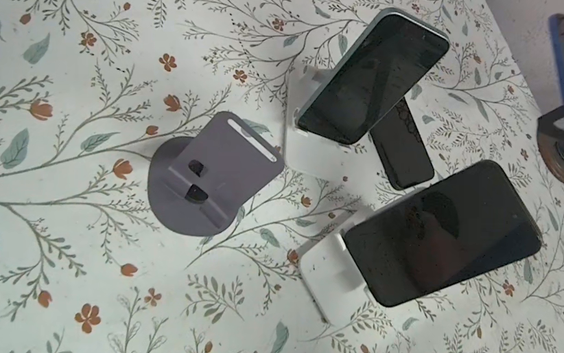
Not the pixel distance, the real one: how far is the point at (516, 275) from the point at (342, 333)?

The point at (516, 275) and the point at (342, 333) sit about 274 millimeters from each other.

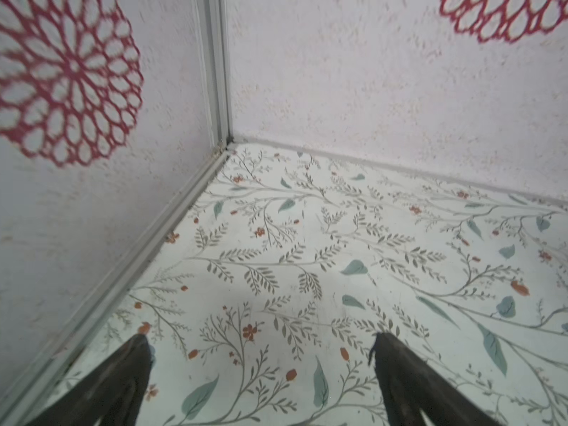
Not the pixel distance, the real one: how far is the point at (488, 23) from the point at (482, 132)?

The point at (488, 23) and the point at (482, 132) sit about 139 millimeters from each other.

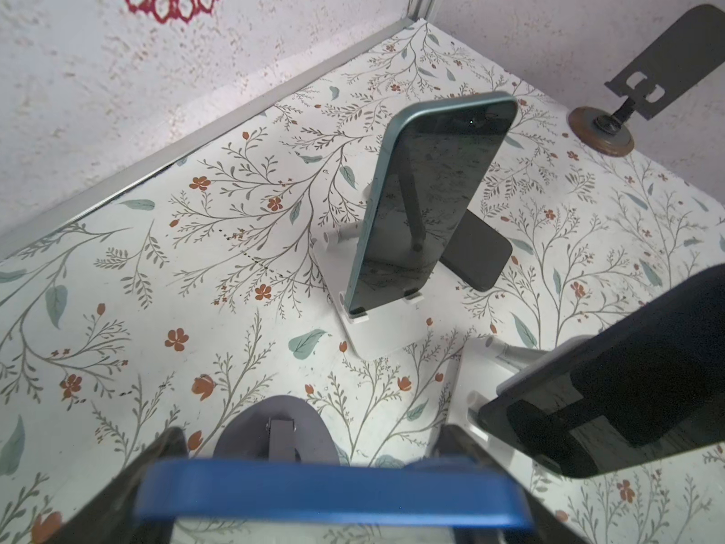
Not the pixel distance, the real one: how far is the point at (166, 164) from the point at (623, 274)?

The point at (166, 164) and the point at (623, 274) sit about 498 millimeters from each other.

